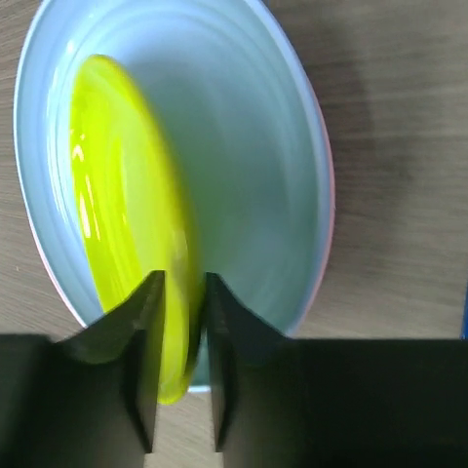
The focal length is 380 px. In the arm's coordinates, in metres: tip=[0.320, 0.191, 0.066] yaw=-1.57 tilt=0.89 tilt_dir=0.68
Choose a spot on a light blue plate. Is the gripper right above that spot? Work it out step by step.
Light blue plate: pixel (215, 67)
Going straight down, the gripper lands at: (226, 261)
Gap right in the picture ≈ -0.004 m
Gap up in the picture ≈ 0.082 m
Picture right, in the arm's axes = (cos(yaw), sin(yaw)) = (cos(-1.57), sin(-1.57)) = (0.001, -1.000)
Picture up, in the arm's axes = (-sin(yaw), cos(yaw)) = (1.000, 0.001)
Move = gap right × picture right + gap up × picture up = -0.004 × (0.001, -1.000) + 0.082 × (1.000, 0.001) = (0.082, 0.004) m
New position = tip + move = (0.320, 0.191) + (0.082, 0.004) = (0.402, 0.195) m
Distance to move = √(0.082² + 0.004²) = 0.082 m
Lined up (within 0.02 m)? 0.082 ≥ 0.02, so no
